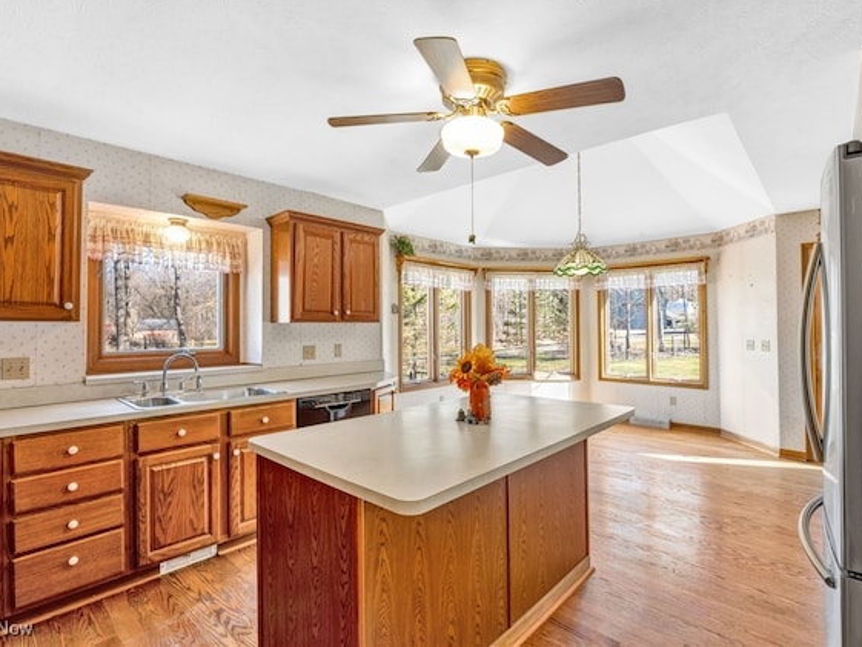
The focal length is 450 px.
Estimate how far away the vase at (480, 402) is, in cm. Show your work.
Opposite edges: (479, 381), (479, 423)
Real size ≈ 20.1 cm
Size in the image = 423 − 381 = 42 px
Depth = focal length × real size ÷ size in the image = 450 × 20.1 ÷ 42 = 215.4 cm
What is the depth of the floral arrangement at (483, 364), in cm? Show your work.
Opposite edges: (456, 387), (494, 353)
Real size ≈ 23.3 cm
Size in the image = √((494 − 456)² + (387 − 353)²) = 51 px
Depth = focal length × real size ÷ size in the image = 450 × 23.3 ÷ 51 = 205.6 cm
